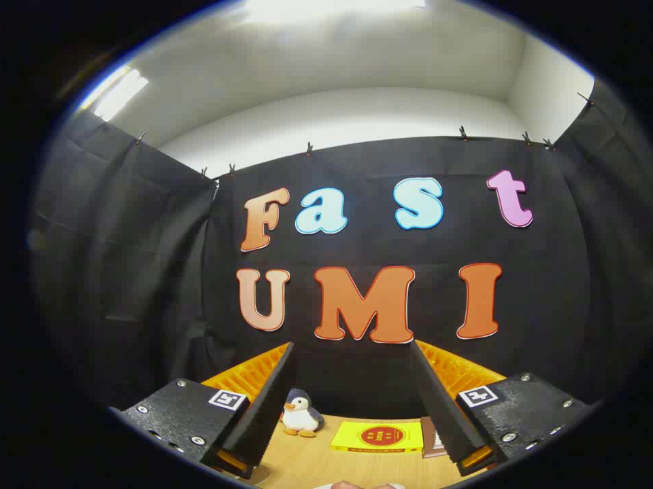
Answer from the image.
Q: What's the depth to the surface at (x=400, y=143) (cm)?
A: 84.0
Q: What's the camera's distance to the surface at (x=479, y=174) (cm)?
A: 67.5
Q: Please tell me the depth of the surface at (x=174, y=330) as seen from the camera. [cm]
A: 83.5
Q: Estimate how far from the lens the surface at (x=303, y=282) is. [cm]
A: 84.1
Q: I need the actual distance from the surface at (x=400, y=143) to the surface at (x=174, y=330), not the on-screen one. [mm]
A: 1452
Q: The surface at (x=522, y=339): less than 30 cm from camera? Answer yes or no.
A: No
